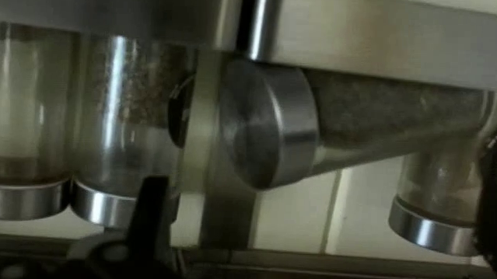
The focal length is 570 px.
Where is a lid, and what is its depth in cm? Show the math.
Pixel: (269, 123)
Endpoints: (266, 66), (271, 187)
Size in the image = sqrt((271 - 266)^2 + (187 - 66)^2) = 121 px
Real size ≈ 4.0 cm
Depth = focal length * real size / size in the image = 570 * 4.0 / 121 = 18.8 cm
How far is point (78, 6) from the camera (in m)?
0.162
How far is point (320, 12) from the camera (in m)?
0.173
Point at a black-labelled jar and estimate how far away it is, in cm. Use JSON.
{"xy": [13, 174], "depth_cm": 21.0}
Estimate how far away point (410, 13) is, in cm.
17.7
